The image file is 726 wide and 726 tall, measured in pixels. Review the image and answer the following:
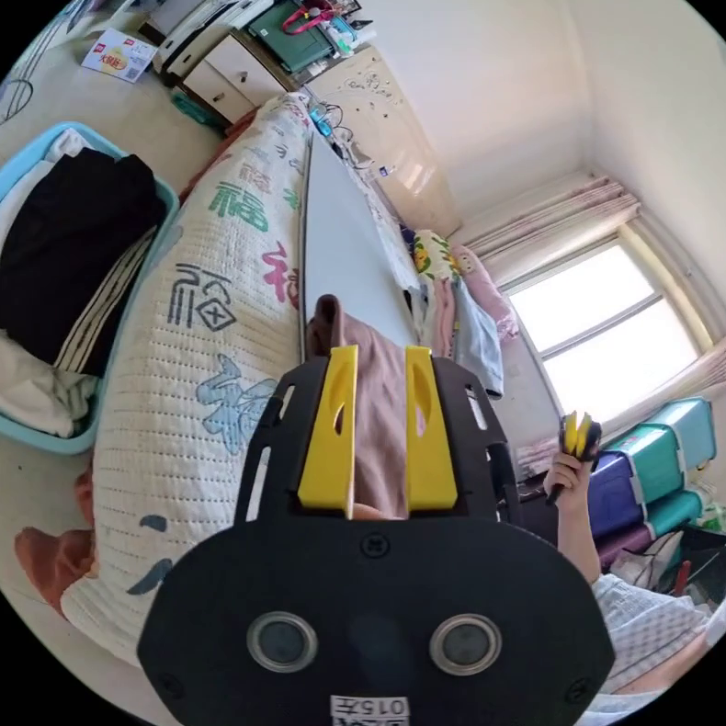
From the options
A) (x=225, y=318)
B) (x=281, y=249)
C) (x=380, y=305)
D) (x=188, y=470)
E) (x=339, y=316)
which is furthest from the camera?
(x=380, y=305)

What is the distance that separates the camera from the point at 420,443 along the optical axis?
7.7 centimetres

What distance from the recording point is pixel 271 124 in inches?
21.72

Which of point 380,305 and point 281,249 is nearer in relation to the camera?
point 281,249

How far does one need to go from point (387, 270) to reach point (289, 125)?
67.4 centimetres

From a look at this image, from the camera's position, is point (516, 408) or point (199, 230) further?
point (516, 408)

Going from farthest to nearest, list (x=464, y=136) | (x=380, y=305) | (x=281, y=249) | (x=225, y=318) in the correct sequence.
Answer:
(x=464, y=136), (x=380, y=305), (x=281, y=249), (x=225, y=318)

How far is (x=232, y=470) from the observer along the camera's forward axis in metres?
0.17

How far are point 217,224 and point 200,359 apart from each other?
7.18 inches

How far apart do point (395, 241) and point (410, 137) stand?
112.1cm

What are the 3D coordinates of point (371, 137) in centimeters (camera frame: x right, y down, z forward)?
(3.5, -173.4, 151.6)

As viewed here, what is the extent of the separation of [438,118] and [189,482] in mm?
2568

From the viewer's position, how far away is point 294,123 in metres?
0.71

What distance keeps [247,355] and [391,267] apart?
0.83 meters

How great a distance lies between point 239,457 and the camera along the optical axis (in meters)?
0.18

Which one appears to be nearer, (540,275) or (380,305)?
(380,305)

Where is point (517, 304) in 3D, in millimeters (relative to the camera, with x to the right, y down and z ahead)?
(1520, -558, 2202)

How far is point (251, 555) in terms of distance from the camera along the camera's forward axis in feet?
0.15

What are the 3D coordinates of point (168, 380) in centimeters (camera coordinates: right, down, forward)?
(-14.4, 1.5, 16.0)

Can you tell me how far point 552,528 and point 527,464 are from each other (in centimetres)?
55.2

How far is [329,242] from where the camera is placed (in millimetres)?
489

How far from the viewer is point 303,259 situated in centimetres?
37.5

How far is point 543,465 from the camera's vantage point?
4.442 feet
